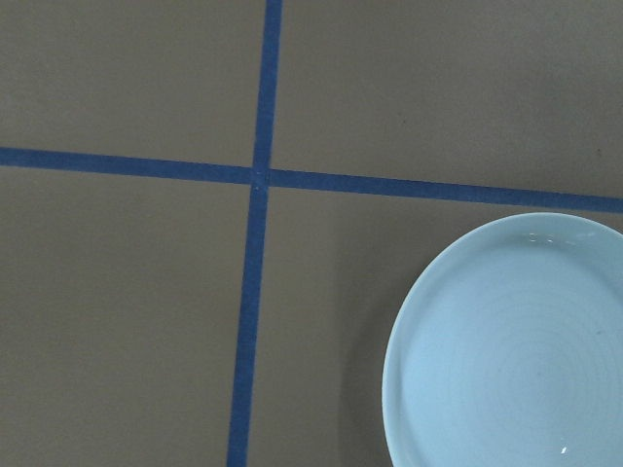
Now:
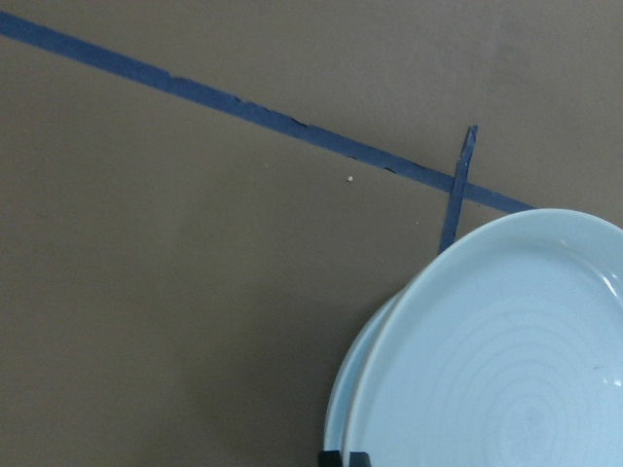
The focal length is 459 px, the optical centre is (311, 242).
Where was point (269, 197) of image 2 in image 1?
out of view
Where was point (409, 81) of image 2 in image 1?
out of view
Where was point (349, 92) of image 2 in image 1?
out of view
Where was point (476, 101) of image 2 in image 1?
out of view
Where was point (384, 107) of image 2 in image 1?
out of view
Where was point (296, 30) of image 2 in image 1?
out of view
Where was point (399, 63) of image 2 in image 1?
out of view
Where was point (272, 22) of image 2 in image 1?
out of view
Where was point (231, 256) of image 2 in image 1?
out of view
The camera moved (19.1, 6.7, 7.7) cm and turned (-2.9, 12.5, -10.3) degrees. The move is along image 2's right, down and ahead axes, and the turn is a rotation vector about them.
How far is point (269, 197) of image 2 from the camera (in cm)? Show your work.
Match in image 1: out of view, so can't triangulate
Depth ≈ 22.7 cm
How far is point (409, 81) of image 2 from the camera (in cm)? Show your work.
Match in image 1: out of view, so can't triangulate
Depth ≈ 26.0 cm
